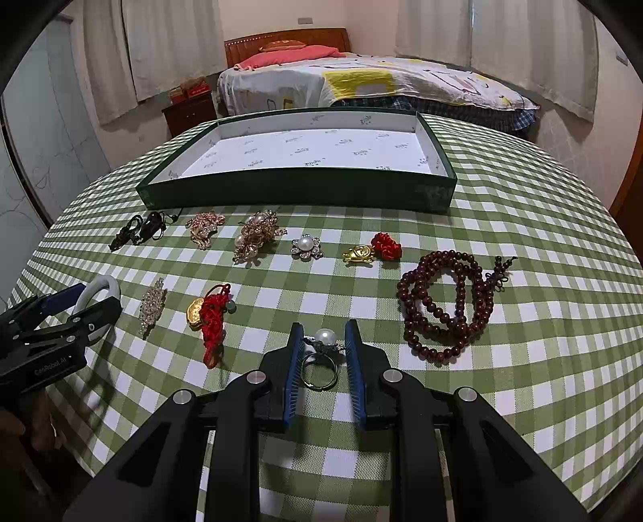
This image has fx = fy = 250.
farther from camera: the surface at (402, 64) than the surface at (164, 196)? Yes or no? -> yes
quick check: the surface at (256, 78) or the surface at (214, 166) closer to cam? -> the surface at (214, 166)
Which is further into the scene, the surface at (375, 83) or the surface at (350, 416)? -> the surface at (375, 83)
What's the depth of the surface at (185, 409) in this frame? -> 5.6 cm
